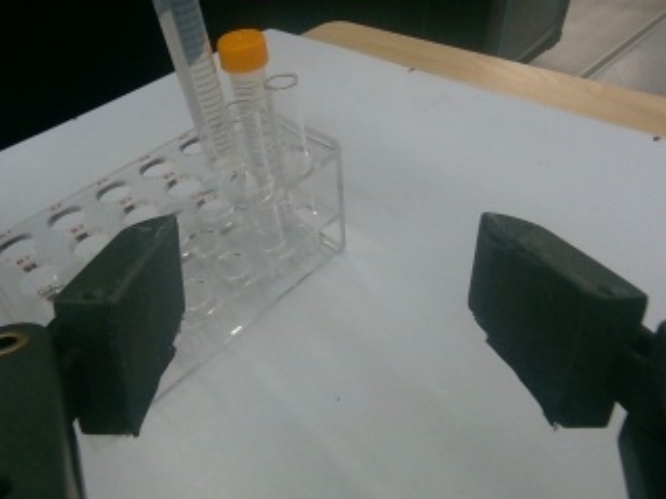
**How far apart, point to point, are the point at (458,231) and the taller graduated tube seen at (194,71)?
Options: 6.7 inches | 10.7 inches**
6.7 inches

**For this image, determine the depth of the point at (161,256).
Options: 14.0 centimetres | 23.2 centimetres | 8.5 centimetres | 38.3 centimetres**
8.5 centimetres

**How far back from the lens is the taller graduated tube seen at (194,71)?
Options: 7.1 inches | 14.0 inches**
7.1 inches

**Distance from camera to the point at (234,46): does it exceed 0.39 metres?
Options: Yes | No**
No

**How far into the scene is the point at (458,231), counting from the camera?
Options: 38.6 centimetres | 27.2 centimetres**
27.2 centimetres

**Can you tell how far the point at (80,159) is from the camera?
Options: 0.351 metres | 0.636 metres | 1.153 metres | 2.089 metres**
0.351 metres

